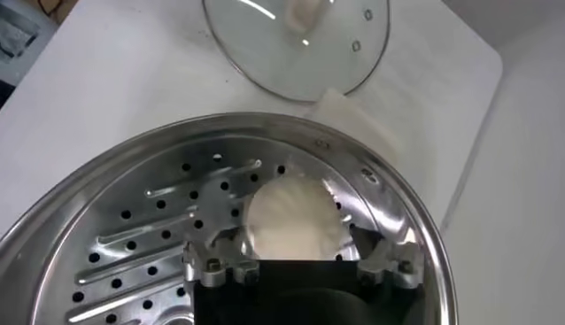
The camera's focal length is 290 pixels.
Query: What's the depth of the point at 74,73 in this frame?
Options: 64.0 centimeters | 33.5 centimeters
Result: 33.5 centimeters
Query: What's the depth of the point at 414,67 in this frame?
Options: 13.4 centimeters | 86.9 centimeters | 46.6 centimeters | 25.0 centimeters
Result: 46.6 centimeters
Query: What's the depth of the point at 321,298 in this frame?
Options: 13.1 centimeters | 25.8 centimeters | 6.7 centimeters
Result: 13.1 centimeters
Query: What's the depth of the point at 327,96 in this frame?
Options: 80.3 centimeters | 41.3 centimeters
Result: 41.3 centimeters
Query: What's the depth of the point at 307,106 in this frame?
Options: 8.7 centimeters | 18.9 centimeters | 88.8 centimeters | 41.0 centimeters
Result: 41.0 centimeters
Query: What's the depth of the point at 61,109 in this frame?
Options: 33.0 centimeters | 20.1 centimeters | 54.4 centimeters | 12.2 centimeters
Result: 33.0 centimeters
